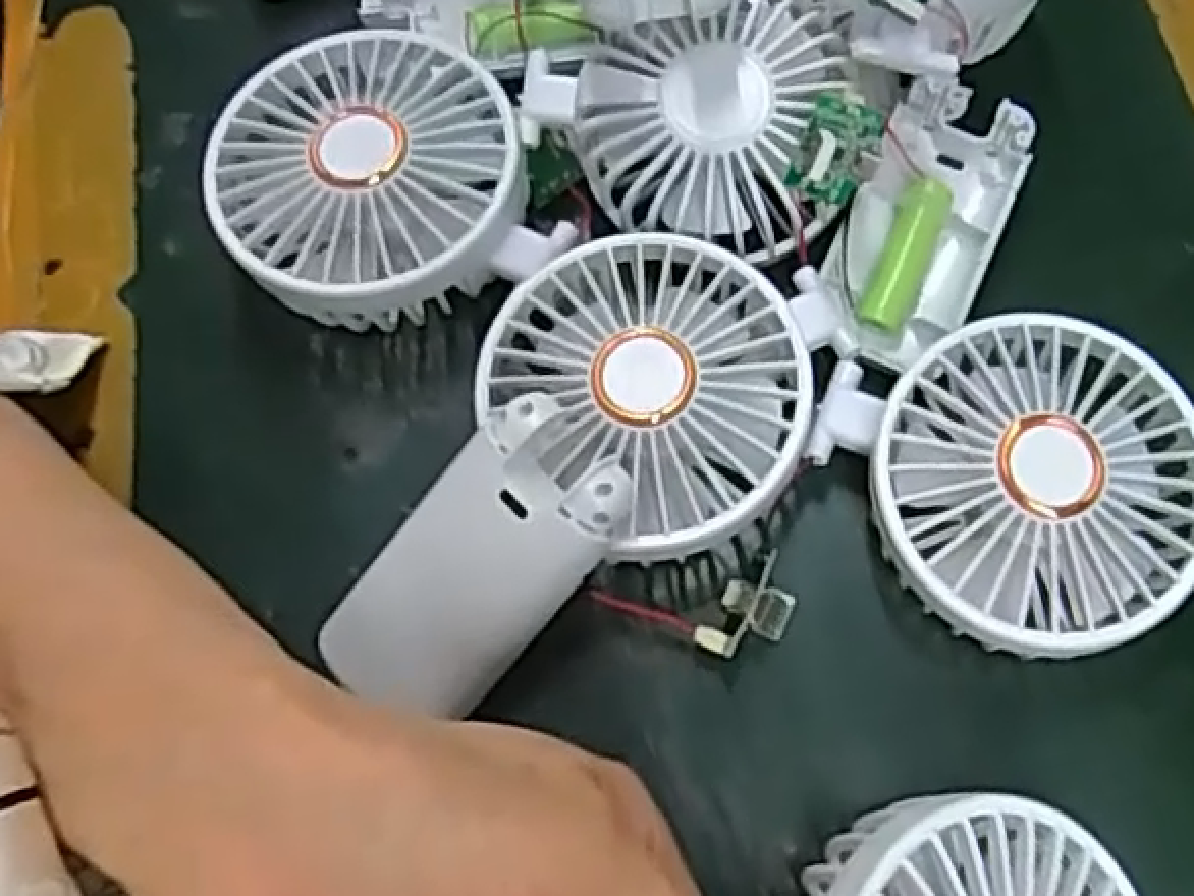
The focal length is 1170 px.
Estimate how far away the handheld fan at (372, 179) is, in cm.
35.0
